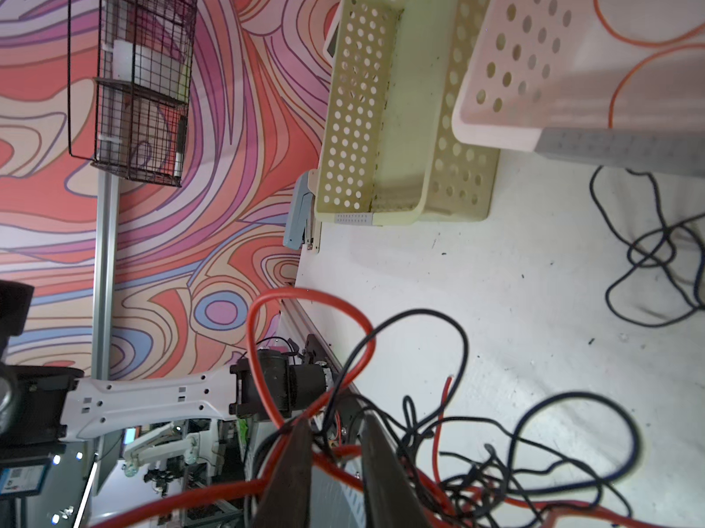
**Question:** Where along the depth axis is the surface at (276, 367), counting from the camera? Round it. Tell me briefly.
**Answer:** Approximately 16 inches.

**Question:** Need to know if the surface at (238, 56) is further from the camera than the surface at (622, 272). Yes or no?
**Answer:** yes

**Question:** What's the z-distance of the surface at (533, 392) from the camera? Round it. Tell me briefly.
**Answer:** 9 inches or so.

